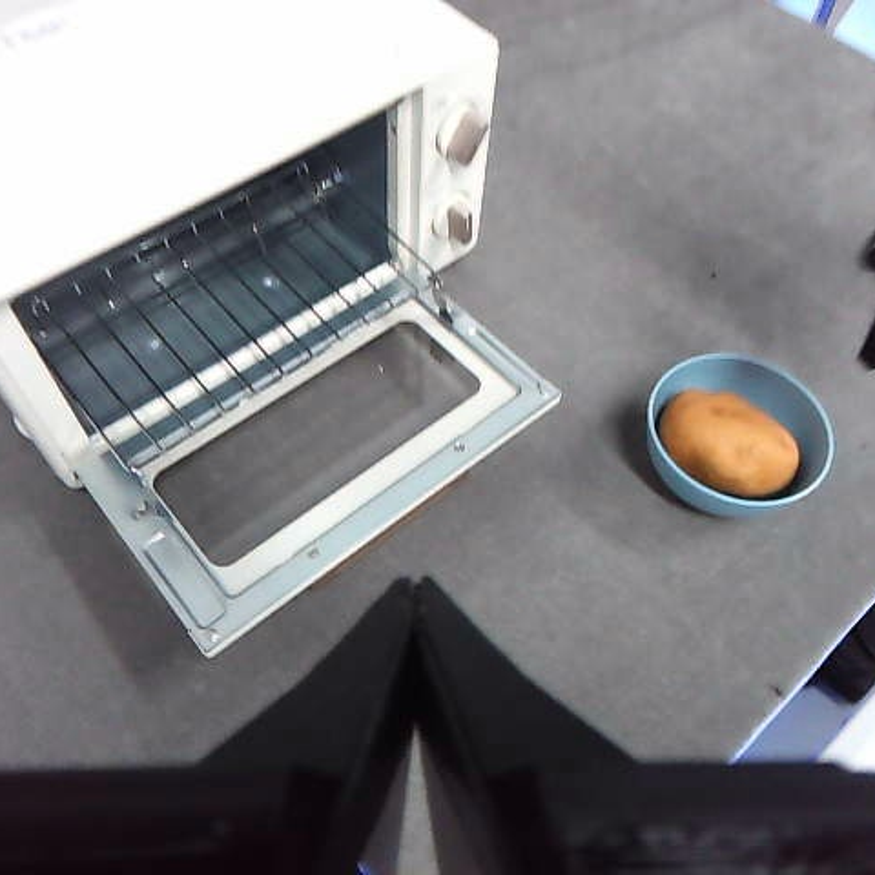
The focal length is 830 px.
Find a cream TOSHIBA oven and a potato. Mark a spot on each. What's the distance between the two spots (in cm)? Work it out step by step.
Cream TOSHIBA oven: pixel (256, 405), depth ~ 58.8 cm
Potato: pixel (717, 436), depth ~ 54.7 cm
Difference across the image ~ 31.3 cm
Depth difference = 58.8 - 54.7 = 4.1 cm
Distance = sqrt(difference across the image**2 + depth difference**2) = sqrt(31.3**2 + 4.1**2) = 31.6 cm
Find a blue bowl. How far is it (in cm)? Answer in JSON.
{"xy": [773, 391], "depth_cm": 58.1}
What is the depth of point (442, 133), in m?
0.546
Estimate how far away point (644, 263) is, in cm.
70.4
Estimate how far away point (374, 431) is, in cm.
61.0
